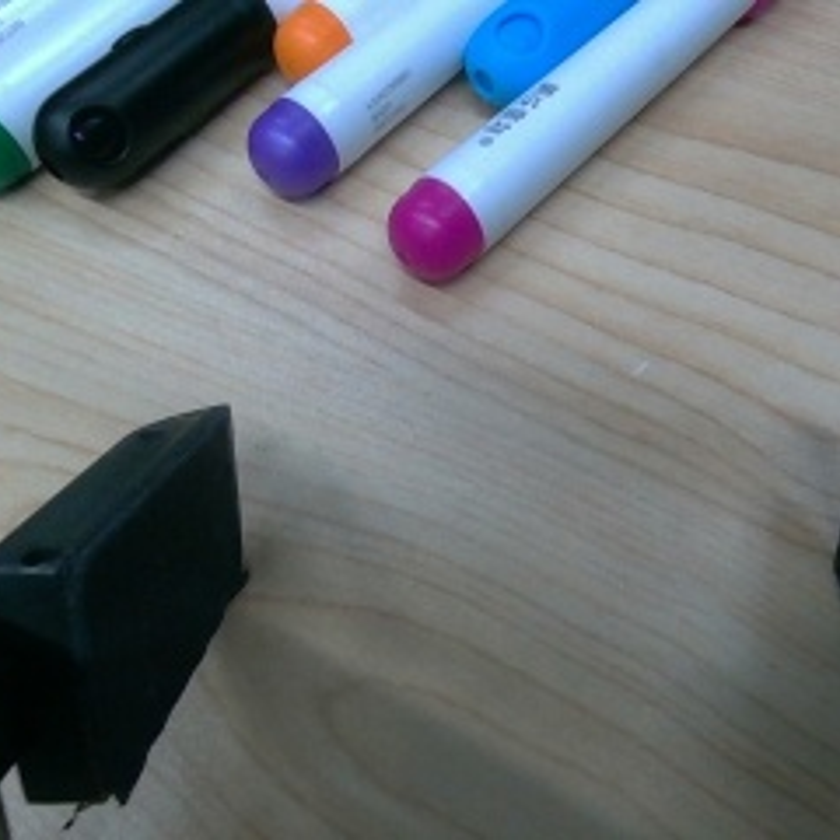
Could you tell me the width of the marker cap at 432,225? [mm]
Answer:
14mm
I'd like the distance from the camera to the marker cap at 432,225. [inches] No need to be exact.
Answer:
4in
